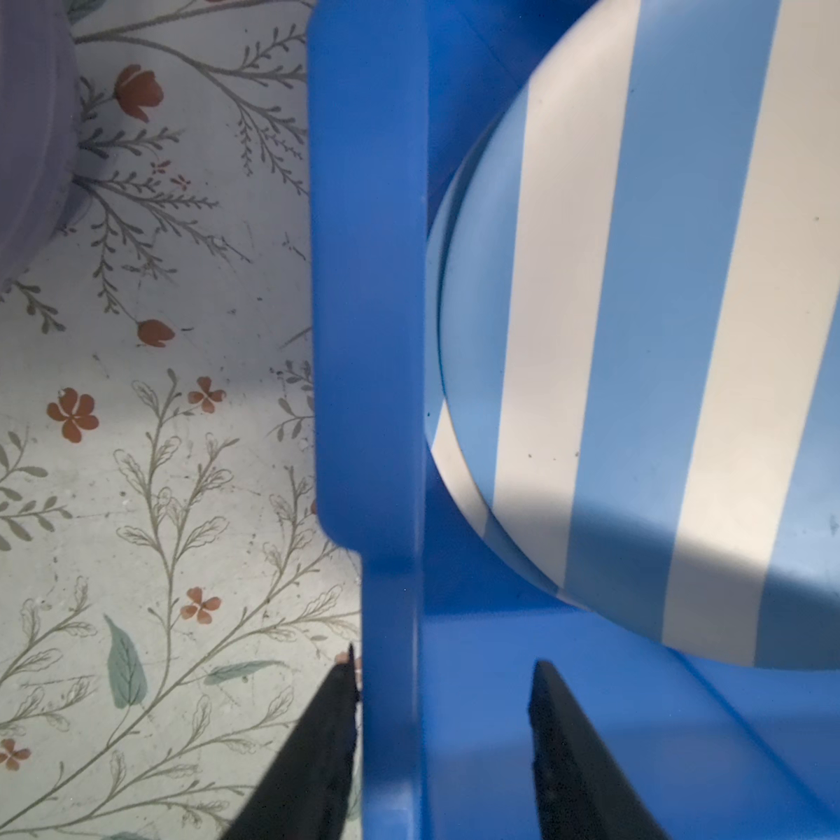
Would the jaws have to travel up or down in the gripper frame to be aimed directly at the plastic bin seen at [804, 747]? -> Down
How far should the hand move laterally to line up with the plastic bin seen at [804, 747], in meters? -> Right: 0.10 meters
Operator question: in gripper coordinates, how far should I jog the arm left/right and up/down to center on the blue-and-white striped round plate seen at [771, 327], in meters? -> Right: 0.09 meters, up: 0.05 meters
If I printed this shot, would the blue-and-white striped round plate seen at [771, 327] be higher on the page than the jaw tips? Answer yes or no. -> Yes
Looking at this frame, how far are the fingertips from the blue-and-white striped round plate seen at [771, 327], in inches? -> Approx. 5 inches
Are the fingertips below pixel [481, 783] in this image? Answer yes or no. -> No
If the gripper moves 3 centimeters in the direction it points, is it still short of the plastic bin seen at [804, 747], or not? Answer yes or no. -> No
